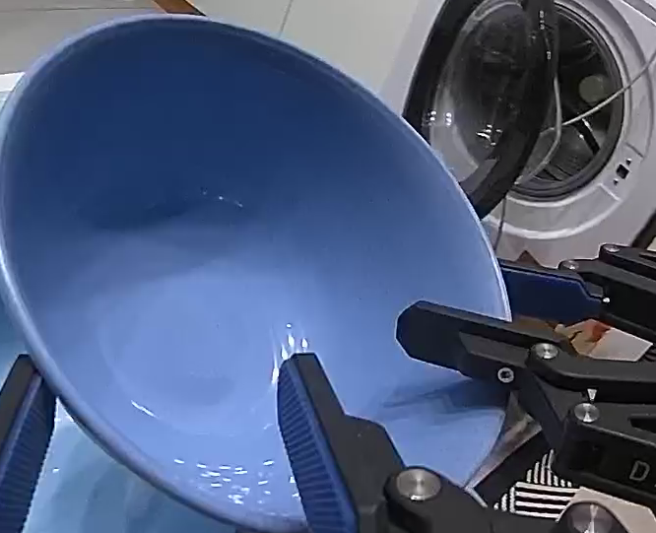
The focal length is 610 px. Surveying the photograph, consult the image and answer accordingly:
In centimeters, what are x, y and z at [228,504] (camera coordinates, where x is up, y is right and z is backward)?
(-5.0, -1.8, -11.8)

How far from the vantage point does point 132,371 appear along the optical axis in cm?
19.0

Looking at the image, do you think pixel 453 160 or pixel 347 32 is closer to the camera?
pixel 453 160

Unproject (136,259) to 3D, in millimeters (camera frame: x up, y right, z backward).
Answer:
(2, -67, -205)

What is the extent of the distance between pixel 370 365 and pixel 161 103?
0.395 ft

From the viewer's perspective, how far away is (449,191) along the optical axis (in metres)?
0.226

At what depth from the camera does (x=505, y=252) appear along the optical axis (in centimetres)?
114.8

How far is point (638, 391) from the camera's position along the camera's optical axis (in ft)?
0.487

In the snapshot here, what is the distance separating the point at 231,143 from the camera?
0.739ft

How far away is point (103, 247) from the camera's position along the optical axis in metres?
0.196

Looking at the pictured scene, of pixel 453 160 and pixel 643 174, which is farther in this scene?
pixel 453 160

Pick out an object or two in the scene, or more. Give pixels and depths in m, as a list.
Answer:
- big blue bowl (223, 267): 0.226 m

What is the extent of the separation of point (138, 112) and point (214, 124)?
0.105 feet

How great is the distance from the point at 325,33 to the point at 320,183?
1.318 metres

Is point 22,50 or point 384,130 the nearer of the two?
point 384,130

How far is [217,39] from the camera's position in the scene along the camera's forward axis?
0.205 m

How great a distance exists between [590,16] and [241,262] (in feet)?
3.102

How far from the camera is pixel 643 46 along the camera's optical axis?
85.8cm
